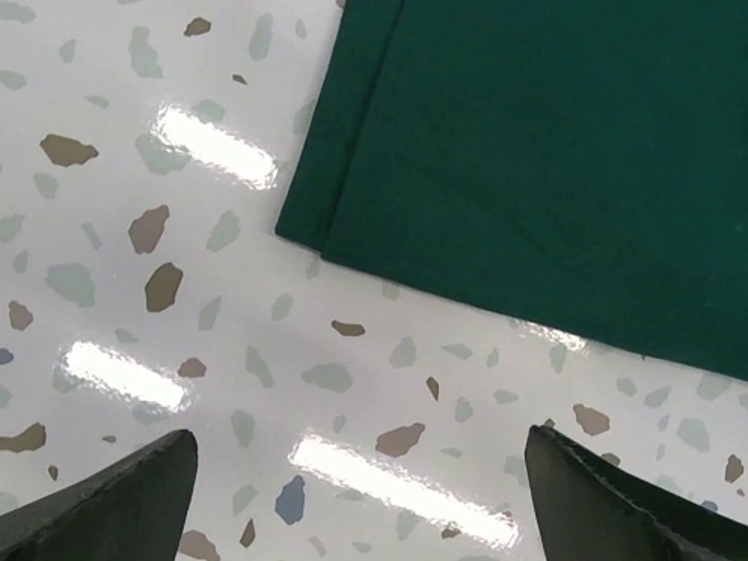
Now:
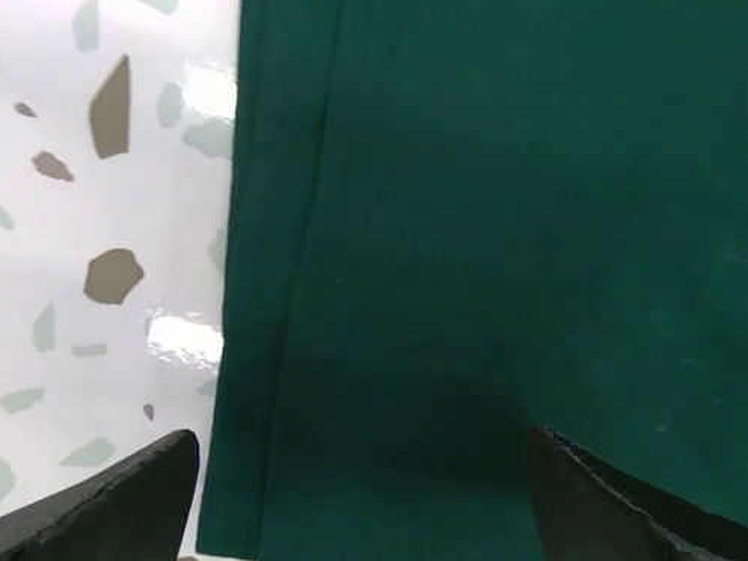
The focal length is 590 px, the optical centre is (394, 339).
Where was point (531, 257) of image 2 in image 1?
[637, 144]
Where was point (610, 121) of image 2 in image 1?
[694, 71]
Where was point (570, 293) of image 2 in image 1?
[656, 174]
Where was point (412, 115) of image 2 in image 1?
[585, 35]
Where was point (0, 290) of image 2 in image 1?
[280, 80]
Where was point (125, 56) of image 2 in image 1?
out of view
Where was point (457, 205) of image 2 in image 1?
[600, 100]
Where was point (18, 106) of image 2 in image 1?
out of view
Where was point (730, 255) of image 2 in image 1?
out of view
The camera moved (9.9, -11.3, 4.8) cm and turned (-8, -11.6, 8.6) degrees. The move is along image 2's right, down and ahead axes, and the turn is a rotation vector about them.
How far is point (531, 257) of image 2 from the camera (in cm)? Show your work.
Match in image 1: (637, 144)
Lens distortion: small
Corrected for the turn = (637, 144) rotated by (8, 11.6, -8.6) degrees = (768, -33)
Parallax in y = -33 - 257 = -290 px
Pixels from centre = -33 - 339 = -372 px
Depth = (focal length * move down - pixels from centre * move ahead) / parallax = (590 * (-11.3) - (-372) * 4.8) / (-290) = (-6667 - (-1785.6)) / (-290) = -4881.4 / (-290) = 16.8 cm
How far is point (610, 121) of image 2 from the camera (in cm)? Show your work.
Match in image 1: (694, 71)
Lens distortion: small
Corrected for the turn = (694, 71) rotated by (8, 11.6, -8.6) degrees = (838, -147)
Parallax in y = -147 - 121 = -268 px
Pixels from centre = -147 - 339 = -486 px
Depth = (focal length * move down - pixels from centre * move ahead) / parallax = (590 * (-11.3) - (-486) * 4.8) / (-268) = (-6667 - (-2332.8)) / (-268) = -4334.2 / (-268) = 16.2 cm
